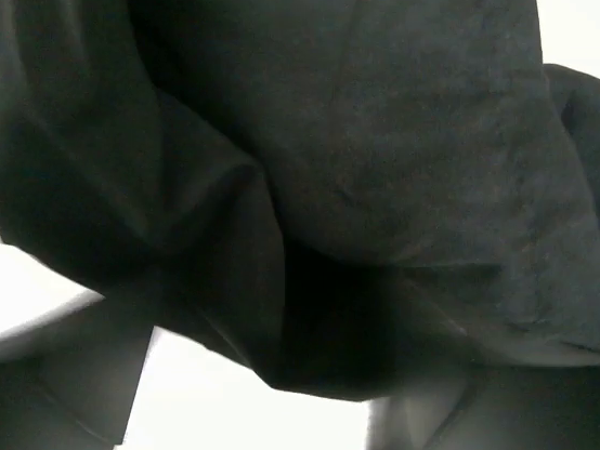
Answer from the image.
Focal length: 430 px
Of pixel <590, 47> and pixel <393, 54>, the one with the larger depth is pixel <590, 47>.
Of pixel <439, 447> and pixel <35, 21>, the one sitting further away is pixel <35, 21>.
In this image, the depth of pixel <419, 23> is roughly 13.8 cm.
